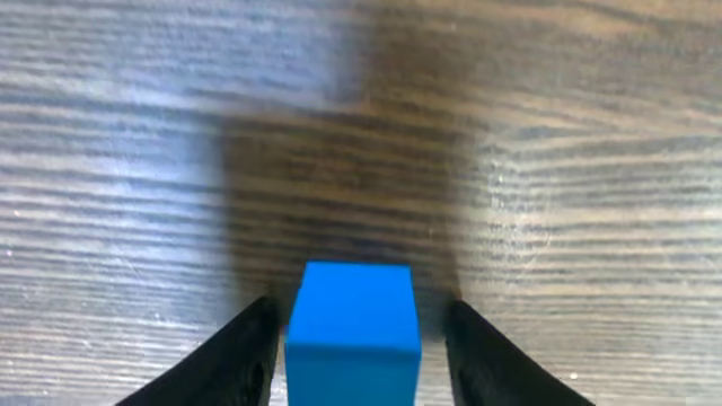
How far is the point at x=148, y=200 from where the picture was taken?

0.085 meters.

Looking at this photo, what's the depth of the blue cube located at x=352, y=337?

0.069 meters.

From the blue cube located at x=352, y=337, how far is the point at x=650, y=52?

0.081 meters.

Is the point at x=678, y=361 out past 0.2 meters from the camera? Write 1 for yes and 0 for no.

0

How far away does the point at x=693, y=67 sit from the point where this was shot?

0.073 meters.

